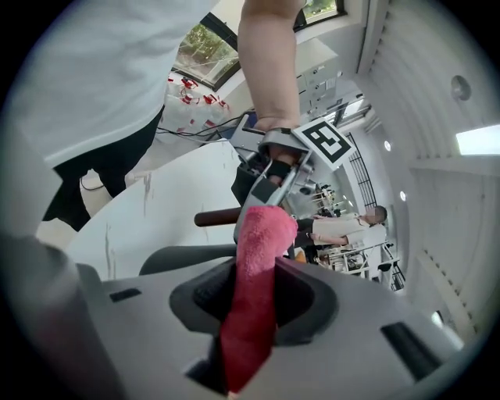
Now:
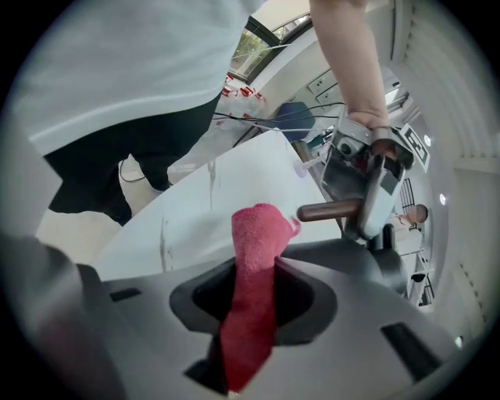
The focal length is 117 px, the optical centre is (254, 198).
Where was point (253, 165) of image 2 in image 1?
[190, 176]
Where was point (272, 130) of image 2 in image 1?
[217, 142]
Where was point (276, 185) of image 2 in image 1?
[215, 193]
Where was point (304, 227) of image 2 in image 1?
hidden
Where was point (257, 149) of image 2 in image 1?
[197, 160]
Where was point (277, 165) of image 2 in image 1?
[219, 174]
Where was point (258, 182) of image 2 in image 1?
[195, 191]
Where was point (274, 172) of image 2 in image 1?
[214, 180]
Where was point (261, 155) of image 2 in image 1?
[200, 166]
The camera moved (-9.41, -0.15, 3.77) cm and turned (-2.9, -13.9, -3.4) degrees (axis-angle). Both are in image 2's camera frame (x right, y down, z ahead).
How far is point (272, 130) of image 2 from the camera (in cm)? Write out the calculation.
Match in image 1: (217, 142)
Lens distortion: too large to triangulate
Depth by eye: about 41.8 cm
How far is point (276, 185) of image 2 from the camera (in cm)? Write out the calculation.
Match in image 1: (215, 193)
Lens distortion: small
Without the rotation = (215, 193) rotated by (2.9, 13.9, 3.4) degrees = (245, 186)
Shift in x = 245 - 276 = -31 px
Pixels from centre = 245 - 254 = -9 px
Depth = (focal length * move right - pixels from centre * move ahead) / shift = (117 * (-9.41) - (-9) * 3.77) / (-31) = (-1100.97 - (-33.93)) / (-31) = -1067.04 / (-31) = 34.4 cm
